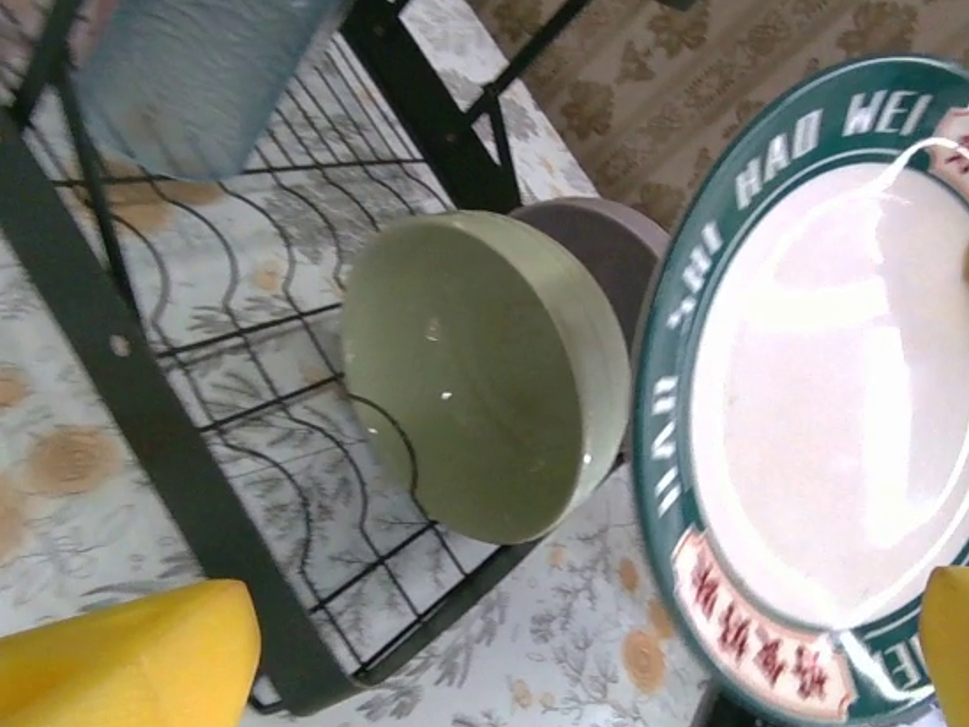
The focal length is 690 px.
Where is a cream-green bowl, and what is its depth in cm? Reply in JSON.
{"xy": [488, 371], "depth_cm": 35.4}
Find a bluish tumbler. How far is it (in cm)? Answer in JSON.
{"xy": [209, 32], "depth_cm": 29.0}
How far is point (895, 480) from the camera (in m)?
0.235
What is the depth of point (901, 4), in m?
0.610
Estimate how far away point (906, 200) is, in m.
0.221
